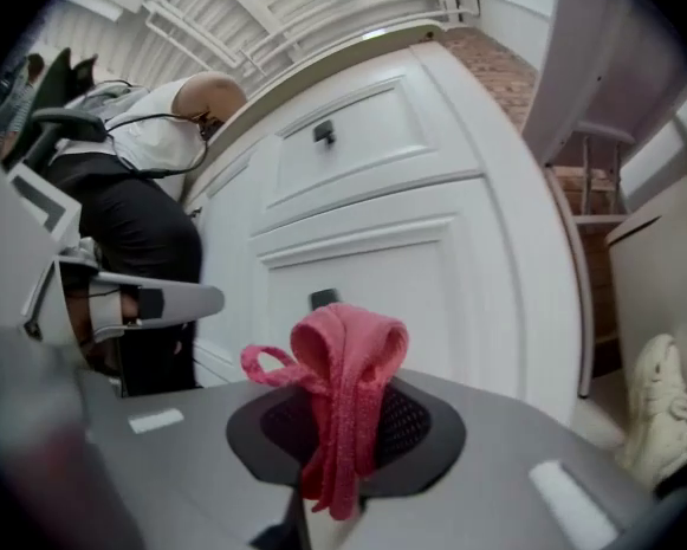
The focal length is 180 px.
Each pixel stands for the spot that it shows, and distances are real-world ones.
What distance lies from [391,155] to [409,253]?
107 mm

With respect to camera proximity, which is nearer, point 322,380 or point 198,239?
point 322,380

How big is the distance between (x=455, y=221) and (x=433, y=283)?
54 millimetres

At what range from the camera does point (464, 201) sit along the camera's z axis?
0.406ft

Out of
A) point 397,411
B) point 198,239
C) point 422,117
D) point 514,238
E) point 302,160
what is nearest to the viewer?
point 397,411

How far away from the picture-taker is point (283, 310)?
0.665 feet

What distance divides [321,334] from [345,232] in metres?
0.12

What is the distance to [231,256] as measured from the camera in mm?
275

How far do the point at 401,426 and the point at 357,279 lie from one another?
117 mm

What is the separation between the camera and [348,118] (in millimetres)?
198

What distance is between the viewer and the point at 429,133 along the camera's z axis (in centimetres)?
14.2

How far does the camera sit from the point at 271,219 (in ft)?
0.75

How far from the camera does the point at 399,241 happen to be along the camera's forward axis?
0.483ft

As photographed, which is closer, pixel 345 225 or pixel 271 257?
pixel 345 225

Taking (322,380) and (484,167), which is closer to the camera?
(322,380)

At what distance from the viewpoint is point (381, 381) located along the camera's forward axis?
0.247 ft

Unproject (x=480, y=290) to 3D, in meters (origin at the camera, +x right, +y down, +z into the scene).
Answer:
(0.103, 0.012, 0.114)

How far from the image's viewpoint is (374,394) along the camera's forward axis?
0.07 metres

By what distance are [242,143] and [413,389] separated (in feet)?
1.72

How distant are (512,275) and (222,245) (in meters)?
0.41

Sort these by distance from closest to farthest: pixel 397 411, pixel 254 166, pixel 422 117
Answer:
pixel 397 411 → pixel 422 117 → pixel 254 166

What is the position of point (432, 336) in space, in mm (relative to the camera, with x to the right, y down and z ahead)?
(69, 49, 128)

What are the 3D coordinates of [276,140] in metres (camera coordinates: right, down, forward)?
(-0.120, -0.236, 0.260)
